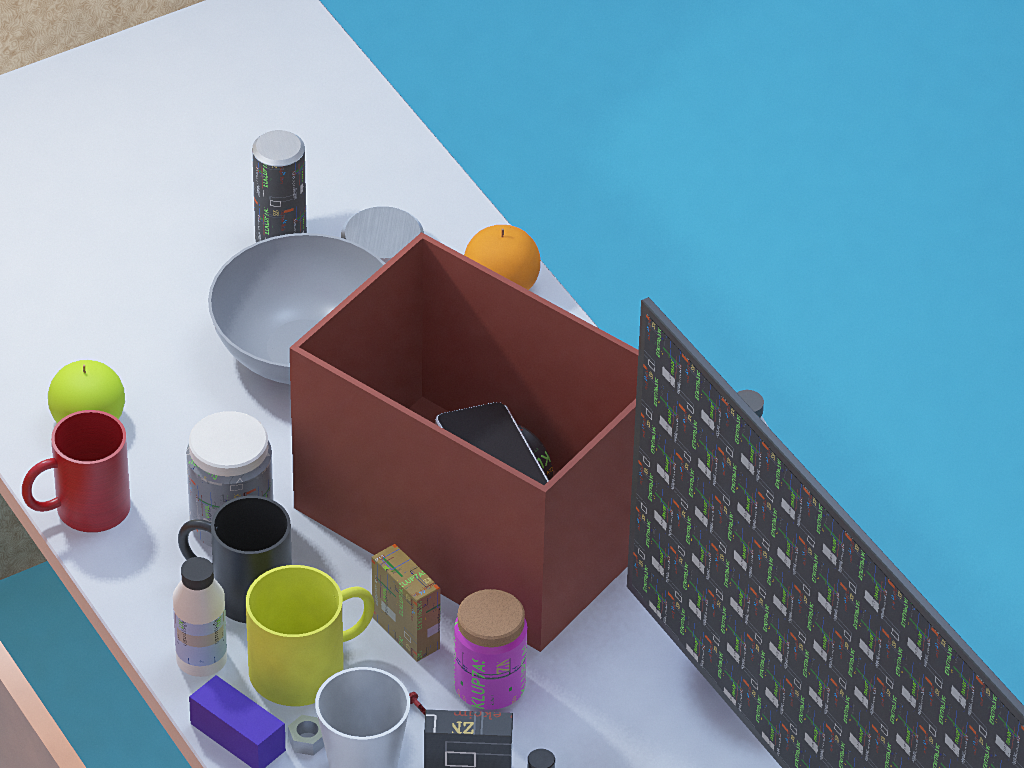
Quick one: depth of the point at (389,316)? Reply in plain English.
Seen from the camera, the point at (389,316) lies at a depth of 14.3 ft.

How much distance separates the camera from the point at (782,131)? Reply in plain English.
The distance between the camera and the point at (782,131) comes out to 19.5 ft.

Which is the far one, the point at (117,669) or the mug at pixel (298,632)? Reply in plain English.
When the point at (117,669) and the mug at pixel (298,632) are compared by camera distance, the farther is the point at (117,669).

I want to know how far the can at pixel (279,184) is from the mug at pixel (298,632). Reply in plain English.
Going straight from the can at pixel (279,184) to the mug at pixel (298,632) covers 1.7 ft.

